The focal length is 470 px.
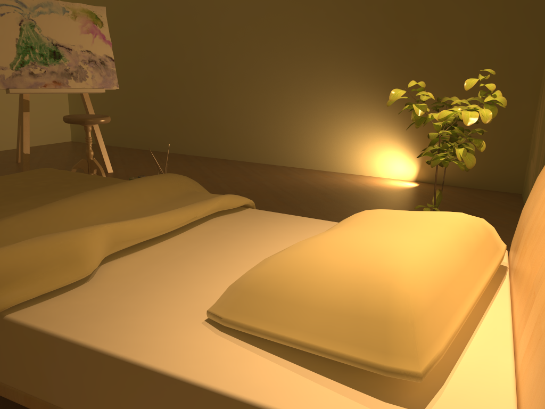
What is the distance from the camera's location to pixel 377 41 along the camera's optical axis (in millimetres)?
4235

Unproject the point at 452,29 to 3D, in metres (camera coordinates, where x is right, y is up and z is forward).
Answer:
(1.51, 1.47, 3.96)

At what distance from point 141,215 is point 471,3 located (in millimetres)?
3482

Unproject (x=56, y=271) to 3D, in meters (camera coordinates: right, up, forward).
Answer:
(-0.51, -0.16, 1.11)

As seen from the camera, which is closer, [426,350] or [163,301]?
[426,350]

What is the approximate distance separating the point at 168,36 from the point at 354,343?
4940 mm

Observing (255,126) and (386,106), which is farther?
(255,126)

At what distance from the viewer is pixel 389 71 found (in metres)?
4.25

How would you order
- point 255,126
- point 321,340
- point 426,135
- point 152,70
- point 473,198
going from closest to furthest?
point 321,340, point 473,198, point 426,135, point 255,126, point 152,70

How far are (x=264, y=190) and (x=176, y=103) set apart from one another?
2045mm

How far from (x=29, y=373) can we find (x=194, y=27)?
14.9 ft

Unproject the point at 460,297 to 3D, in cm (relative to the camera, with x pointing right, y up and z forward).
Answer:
(39, -19, 97)

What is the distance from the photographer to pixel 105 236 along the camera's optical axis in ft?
4.06

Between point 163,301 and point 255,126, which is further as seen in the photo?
point 255,126

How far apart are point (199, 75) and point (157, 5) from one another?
892 millimetres

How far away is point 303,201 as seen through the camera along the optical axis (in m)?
3.54

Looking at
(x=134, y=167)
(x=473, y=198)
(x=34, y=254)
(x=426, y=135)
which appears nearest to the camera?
(x=34, y=254)

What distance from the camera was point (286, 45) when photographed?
460 centimetres

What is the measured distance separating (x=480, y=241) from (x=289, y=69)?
12.3 ft

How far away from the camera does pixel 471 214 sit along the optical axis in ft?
10.9

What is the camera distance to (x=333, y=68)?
4.46 metres

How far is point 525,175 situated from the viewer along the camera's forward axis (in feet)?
13.1

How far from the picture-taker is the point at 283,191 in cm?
383
